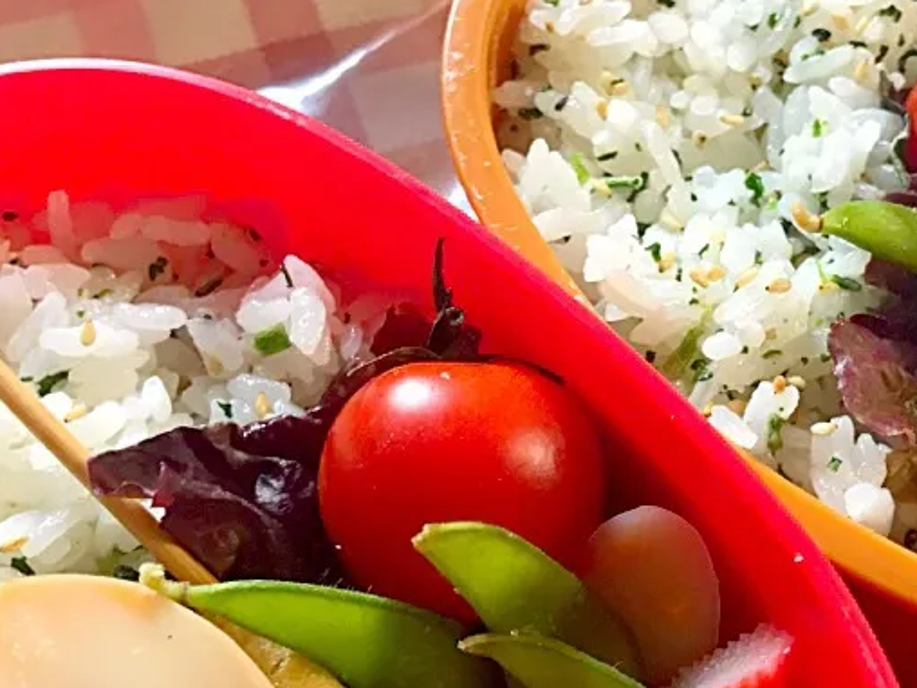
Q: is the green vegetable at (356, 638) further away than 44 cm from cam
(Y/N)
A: N.
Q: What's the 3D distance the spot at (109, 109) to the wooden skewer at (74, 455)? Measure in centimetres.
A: 5.8 cm.
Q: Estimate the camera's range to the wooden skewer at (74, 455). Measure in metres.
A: 0.250 m.
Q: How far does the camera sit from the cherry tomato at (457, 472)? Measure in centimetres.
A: 25.9 cm.
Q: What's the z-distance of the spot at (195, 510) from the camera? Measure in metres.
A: 0.260 m.
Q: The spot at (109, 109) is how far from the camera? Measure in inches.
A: 11.4 in.
